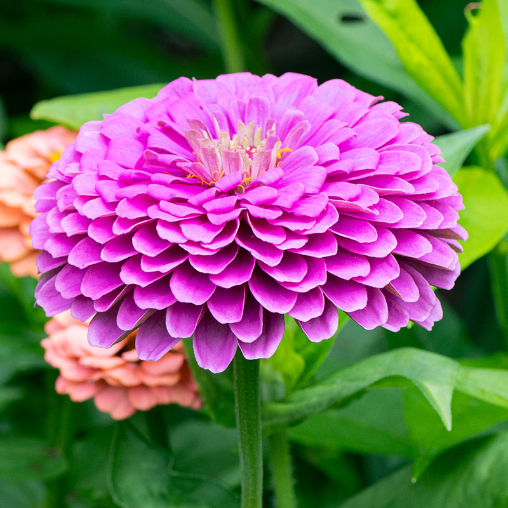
the peach zinnia flower at (116, 371)–the broad green leaf at (366, 376) distance - 6.9 centimeters.
the flower center at (232, 152) maximum length - 2.5 centimeters.
